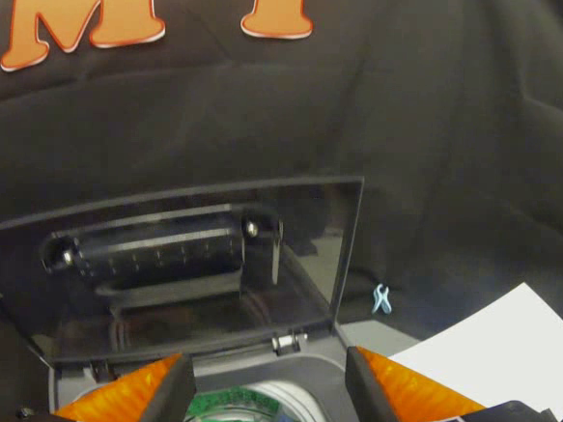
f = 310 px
**Using depth, how far is pixel (x=434, y=342) from the tiny pale blue clip located at (x=381, y=297)?**
69.9 centimeters.

**I want to know how far pixel (x=71, y=64) is from pixel (x=482, y=179).**
115.1 centimeters.

**Which of pixel (x=71, y=64) and the tiny pale blue clip located at (x=381, y=297) is at the front, depth-wise?**
Pixel (x=71, y=64).

**Tell me how far into the scene pixel (x=299, y=87) sits, measured from the camera.**
68.9 centimeters.

**depth from camera for pixel (x=344, y=102)**
74.4 centimeters.

